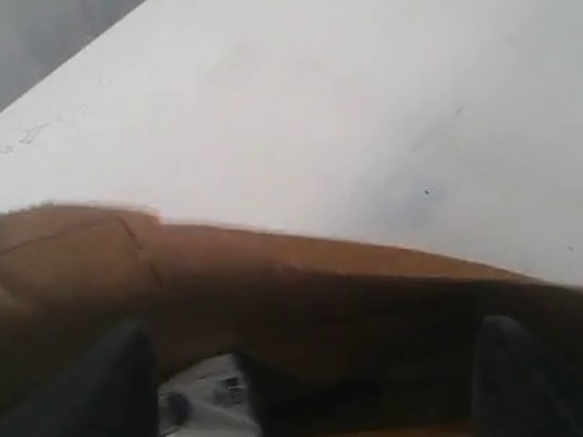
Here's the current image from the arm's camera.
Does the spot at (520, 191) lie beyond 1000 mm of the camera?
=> no
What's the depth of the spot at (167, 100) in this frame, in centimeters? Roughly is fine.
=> about 55 cm
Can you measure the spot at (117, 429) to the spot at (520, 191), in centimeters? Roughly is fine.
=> about 40 cm
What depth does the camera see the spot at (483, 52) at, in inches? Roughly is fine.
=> about 21 in
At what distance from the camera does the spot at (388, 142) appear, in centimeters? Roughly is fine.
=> about 50 cm
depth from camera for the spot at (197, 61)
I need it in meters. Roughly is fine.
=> about 0.56 m
